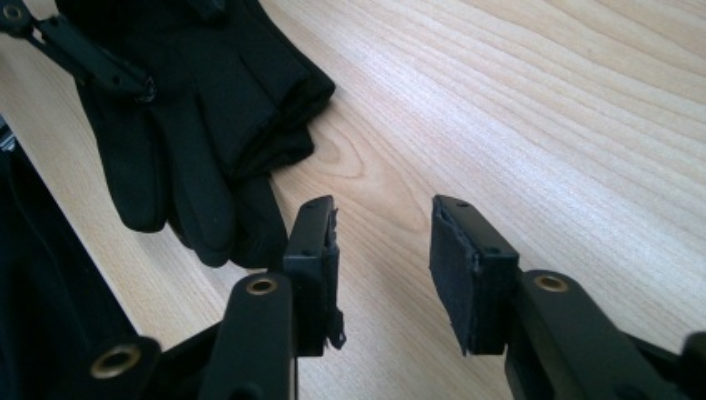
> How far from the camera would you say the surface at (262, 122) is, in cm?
15.1 centimetres
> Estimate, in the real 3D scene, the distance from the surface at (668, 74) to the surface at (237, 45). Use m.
0.188 metres
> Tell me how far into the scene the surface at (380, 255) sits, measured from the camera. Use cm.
14.5 centimetres
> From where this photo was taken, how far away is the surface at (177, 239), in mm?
168 millimetres
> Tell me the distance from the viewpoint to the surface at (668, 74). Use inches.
5.7 inches
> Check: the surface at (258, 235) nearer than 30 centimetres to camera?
yes
